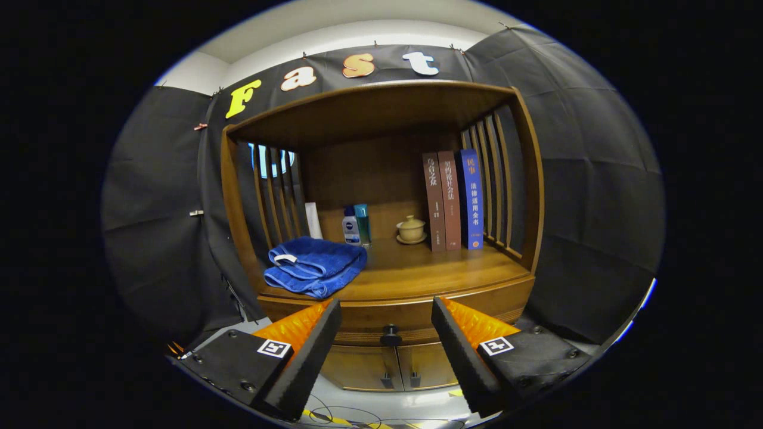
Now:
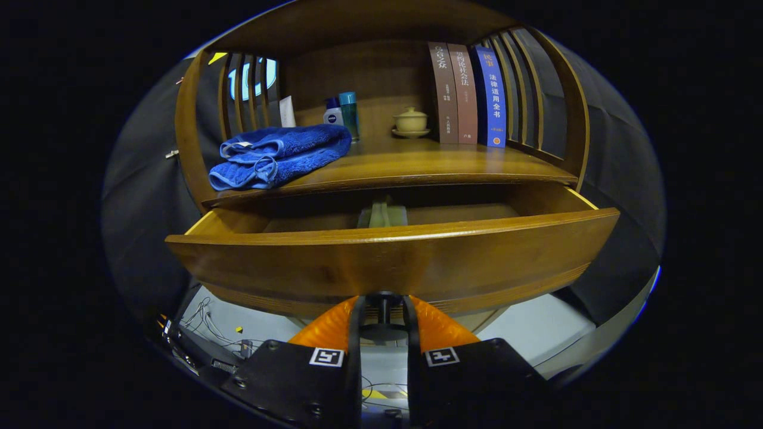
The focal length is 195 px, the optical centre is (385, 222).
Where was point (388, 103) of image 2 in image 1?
[393, 208]
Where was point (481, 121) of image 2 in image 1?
[464, 228]
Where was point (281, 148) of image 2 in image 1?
[324, 272]
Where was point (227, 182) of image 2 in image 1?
[282, 284]
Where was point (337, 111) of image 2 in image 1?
[353, 219]
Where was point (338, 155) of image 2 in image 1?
[359, 271]
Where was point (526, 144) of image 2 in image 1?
[499, 242]
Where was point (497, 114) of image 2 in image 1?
[476, 222]
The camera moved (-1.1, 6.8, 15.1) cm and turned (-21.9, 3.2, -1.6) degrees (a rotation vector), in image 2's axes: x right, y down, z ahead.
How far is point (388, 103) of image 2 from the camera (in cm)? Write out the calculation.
In image 1: (393, 208)
Lens distortion: too large to triangulate
Estimated depth: about 40.7 cm
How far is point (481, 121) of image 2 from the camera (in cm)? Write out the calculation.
In image 1: (464, 228)
Lens distortion: too large to triangulate
Estimated depth: about 28.8 cm
